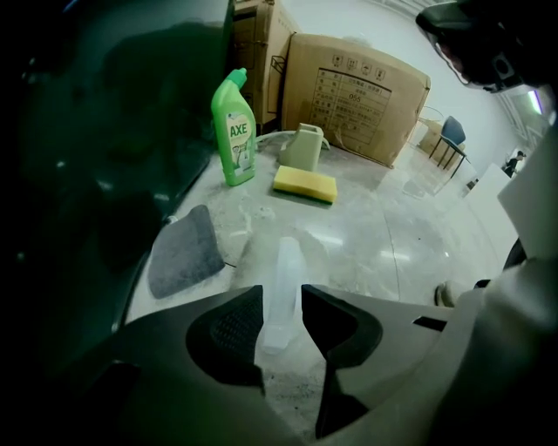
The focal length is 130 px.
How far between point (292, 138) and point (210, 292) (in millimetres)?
417

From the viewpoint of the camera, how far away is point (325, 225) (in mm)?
249

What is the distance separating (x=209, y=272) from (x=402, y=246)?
1.276 feet

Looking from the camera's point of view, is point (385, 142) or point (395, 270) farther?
point (385, 142)

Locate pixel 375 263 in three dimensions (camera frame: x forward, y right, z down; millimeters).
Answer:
(208, 174, 75)

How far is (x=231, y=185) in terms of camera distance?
0.954 ft

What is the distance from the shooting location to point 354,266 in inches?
7.99

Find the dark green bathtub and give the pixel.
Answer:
(88,131)

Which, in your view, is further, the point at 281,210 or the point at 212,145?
the point at 212,145

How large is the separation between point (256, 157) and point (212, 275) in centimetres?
35.3

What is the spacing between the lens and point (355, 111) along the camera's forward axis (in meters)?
0.375

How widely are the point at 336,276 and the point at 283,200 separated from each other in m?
0.178

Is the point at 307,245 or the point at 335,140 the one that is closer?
the point at 307,245

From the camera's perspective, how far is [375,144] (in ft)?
1.434

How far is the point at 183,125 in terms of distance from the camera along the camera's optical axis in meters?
0.183

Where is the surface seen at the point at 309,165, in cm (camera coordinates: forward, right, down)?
(34.5, 7.8, -16.2)

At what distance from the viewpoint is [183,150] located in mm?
210

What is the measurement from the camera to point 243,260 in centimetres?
19.5
